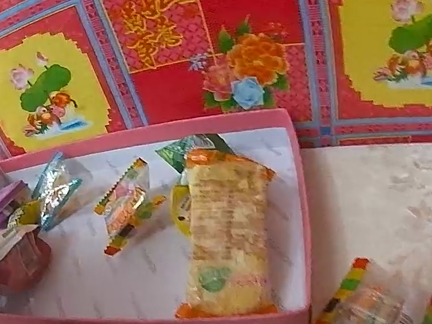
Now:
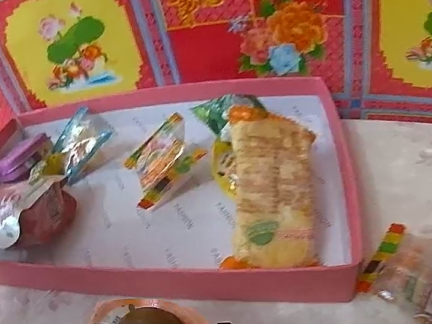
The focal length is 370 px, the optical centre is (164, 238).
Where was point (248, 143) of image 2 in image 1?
[203, 188]
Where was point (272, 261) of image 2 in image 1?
[225, 308]
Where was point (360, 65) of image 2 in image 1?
[326, 91]
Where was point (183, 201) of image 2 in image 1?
[148, 246]
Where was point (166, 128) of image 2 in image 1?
[130, 174]
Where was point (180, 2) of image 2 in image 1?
[140, 45]
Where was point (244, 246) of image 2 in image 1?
[197, 294]
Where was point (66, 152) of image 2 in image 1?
[42, 199]
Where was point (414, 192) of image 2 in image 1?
[383, 221]
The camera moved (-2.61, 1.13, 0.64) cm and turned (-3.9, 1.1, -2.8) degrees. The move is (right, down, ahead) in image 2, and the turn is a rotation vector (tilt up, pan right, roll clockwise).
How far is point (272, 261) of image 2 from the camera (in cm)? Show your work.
Match in image 1: (225, 308)
Lens distortion: small
Corrected for the turn = (225, 308) rotated by (3.9, -1.1, 2.8) degrees = (214, 285)
Disparity in x = 214 - 272 = -58 px
Pixels from centre = 214 - 164 = 50 px
Depth = (focal length * move right - pixels from centre * move ahead) / disparity = (370 * (-2.61) - 50 * 0.64) / (-58) = (-965.7 - 32) / (-58) = -997.7 / (-58) = 17.2 cm
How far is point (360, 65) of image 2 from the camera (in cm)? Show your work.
Match in image 1: (326, 91)
Lens distortion: too large to triangulate
Depth ≈ 22.2 cm
